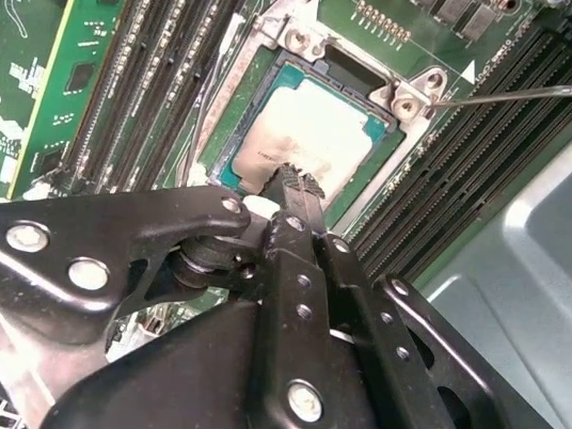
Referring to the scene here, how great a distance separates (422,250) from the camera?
0.20m

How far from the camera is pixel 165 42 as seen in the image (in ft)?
0.47

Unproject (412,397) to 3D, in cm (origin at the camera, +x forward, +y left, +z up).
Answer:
(7.4, -2.2, -3.2)

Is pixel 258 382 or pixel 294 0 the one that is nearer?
pixel 258 382

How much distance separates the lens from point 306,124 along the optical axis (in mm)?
155

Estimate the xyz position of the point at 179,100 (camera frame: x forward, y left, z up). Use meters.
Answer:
(0.155, 0.039, 0.042)

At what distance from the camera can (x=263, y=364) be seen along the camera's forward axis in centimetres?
6.6

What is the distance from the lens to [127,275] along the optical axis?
0.07 m

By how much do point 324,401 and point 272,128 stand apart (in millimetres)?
111

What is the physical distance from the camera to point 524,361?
0.492ft

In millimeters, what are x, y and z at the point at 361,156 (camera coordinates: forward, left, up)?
(163, -28, 22)

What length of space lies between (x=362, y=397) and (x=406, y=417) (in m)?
0.01

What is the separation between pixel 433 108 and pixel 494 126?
1.08 inches

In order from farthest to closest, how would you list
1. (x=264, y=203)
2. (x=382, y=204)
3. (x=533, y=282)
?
(x=382, y=204) > (x=533, y=282) > (x=264, y=203)

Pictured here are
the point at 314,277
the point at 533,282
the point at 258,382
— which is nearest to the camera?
the point at 258,382

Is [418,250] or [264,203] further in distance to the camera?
[418,250]

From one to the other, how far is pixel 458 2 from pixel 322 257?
9.3 centimetres

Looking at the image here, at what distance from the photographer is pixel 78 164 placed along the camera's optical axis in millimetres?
162

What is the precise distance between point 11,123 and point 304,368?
0.15 metres

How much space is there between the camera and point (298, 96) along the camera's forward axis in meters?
0.15

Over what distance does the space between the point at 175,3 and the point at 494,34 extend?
109mm

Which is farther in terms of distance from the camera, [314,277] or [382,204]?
[382,204]

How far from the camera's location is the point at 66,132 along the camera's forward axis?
14.7cm
